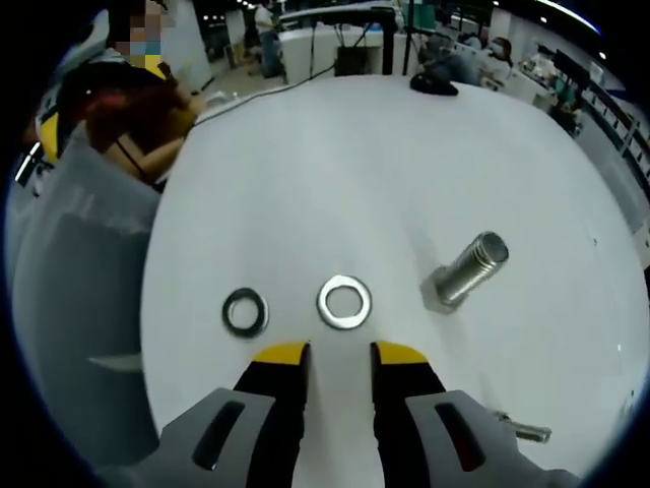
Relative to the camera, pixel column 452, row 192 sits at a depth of 6.8 in.
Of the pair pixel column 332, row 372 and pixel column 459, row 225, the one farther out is pixel column 459, row 225.
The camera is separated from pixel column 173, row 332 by 4.9 in.
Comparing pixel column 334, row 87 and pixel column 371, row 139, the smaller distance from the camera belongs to pixel column 371, row 139.
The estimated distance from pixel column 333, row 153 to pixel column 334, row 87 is 8.3 in.
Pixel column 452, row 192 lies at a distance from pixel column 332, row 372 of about 7.0 in.
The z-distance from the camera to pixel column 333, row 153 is 8.1 in.
